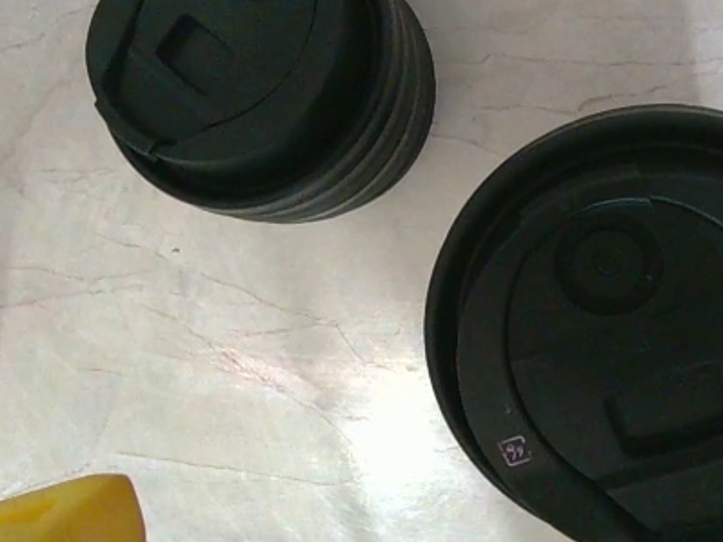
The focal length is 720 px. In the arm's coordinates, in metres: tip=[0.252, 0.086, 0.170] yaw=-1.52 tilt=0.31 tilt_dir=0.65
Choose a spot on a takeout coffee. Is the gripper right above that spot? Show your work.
Takeout coffee: at (671, 351)
Spot straight below the gripper: (502, 365)
Error right in the image ≈ 0.032 m
Error up in the image ≈ 0.004 m
Image right, in the arm's axes = (cos(yaw), sin(yaw)) = (cos(-1.52), sin(-1.52)) = (0.051, -0.999)
Image up, in the arm's axes = (-sin(yaw), cos(yaw)) = (0.999, 0.051)
Move = error right · image right + error up · image up = 0.032 · (0.051, -0.999) + 0.004 · (0.999, 0.051) = (0.006, -0.032) m
New position = tip + move = (0.252, 0.086) + (0.006, -0.032) = (0.258, 0.054) m
Length of the move = √(0.006² + (-0.032)²) = 0.033 m
Lined up (within 0.02 m)? 0.033 ≥ 0.02, so no
